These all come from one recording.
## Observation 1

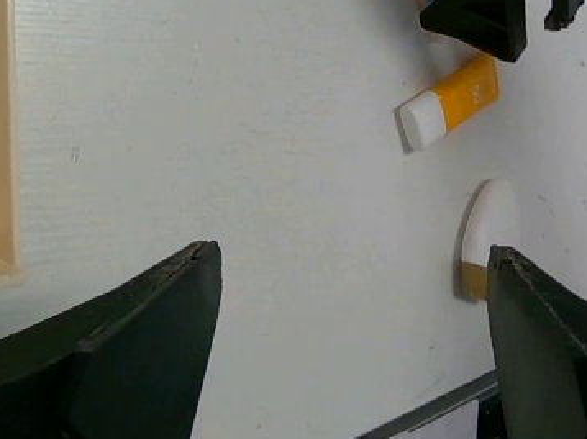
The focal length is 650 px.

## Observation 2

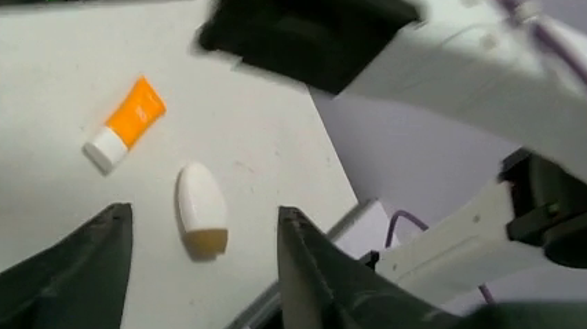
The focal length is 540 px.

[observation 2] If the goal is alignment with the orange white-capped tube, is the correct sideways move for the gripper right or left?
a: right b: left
b

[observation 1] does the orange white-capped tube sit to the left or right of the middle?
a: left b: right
b

